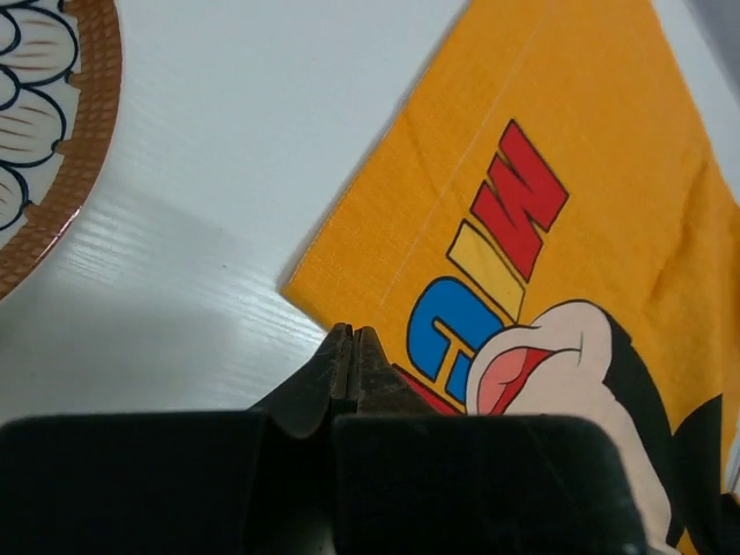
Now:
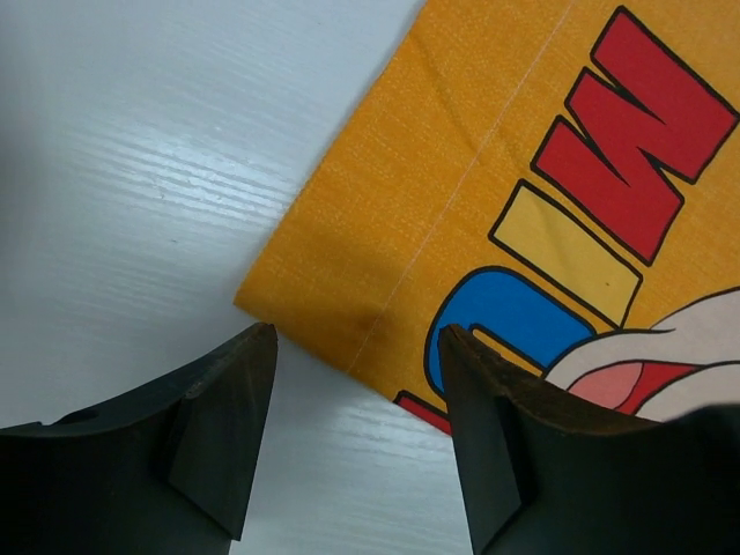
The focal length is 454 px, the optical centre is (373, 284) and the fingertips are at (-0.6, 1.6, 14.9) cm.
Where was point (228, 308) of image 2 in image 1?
[283, 293]
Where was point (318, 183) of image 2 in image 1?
[345, 206]
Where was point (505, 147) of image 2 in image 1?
[455, 196]
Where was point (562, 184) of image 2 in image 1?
[486, 224]
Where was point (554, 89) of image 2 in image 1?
[481, 163]
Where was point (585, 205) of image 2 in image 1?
[498, 239]
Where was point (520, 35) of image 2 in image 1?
[464, 125]
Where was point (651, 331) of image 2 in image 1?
[530, 327]
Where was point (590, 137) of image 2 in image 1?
[499, 196]
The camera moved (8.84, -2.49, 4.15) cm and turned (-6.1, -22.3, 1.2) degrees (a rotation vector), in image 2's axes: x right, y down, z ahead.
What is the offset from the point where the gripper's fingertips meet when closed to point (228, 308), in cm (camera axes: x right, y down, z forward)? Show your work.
Same point in image 1: (283, 293)
Lens distortion: small
Without the rotation = (283, 293) rotated by (6.1, 22.3, -1.2) degrees = (462, 244)
Disparity in x = 462 − 228 = 234 px
Pixels from centre = 462 − 373 = 89 px
Depth = (focal length × move right − pixels from centre × move ahead) / disparity = (454 × 8.84 − 89 × 4.15) / 234 = (4013.36 − 369.35) / 234 = 3644.01 / 234 = 15.6 cm
Right of the camera = (x − centre x) × depth / focal length = (228 − 373) × 15.6 / 454 = -5.0 cm
Down from the camera = (y − centre y) × depth / focal length = (308 − 284) × 15.6 / 454 = 0.8 cm
From the fingertips = (right, down, depth) − fingertips = (-5.0, 0.8, 15.6) − (-0.6, 1.6, 14.9) = (-4.4, -0.8, 0.7) cm
If I closed now, would that point be between the fingertips? maybe
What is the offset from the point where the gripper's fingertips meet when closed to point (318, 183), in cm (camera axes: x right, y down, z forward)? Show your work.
Same point in image 1: (345, 206)
Lens distortion: small
Without the rotation = (345, 206) rotated by (6.1, 22.3, -1.2) degrees = (527, 147)
Disparity in x = 527 − 318 = 209 px
Pixels from centre = 527 − 373 = 154 px
Depth = (focal length × move right − pixels from centre × move ahead) / disparity = (454 × 8.84 − 154 × 4.15) / 209 = (4013.36 − 639.1) / 209 = 3374.26 / 209 = 16.1 cm
Right of the camera = (x − centre x) × depth / focal length = (318 − 373) × 16.1 / 454 = -2.0 cm
Down from the camera = (y − centre y) × depth / focal length = (183 − 284) × 16.1 / 454 = -3.6 cm
From the fingertips = (right, down, depth) − fingertips = (-2.0, -3.6, 16.1) − (-0.6, 1.6, 14.9) = (-1.4, -5.2, 1.2) cm
If I closed now, would that point be between the fingertips? no
